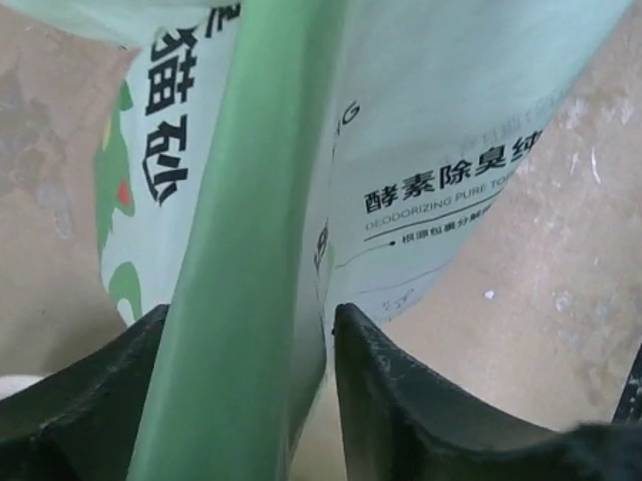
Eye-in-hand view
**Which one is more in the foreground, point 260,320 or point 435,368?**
Point 260,320.

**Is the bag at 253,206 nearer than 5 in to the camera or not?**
Yes.

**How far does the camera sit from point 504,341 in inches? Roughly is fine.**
14 in.

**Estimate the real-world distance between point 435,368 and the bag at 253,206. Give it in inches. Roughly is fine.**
11 in.

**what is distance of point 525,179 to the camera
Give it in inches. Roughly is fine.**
14 in.

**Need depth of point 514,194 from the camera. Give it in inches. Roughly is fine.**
14 in.

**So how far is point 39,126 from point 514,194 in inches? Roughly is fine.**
12 in.

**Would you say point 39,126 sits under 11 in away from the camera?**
No.

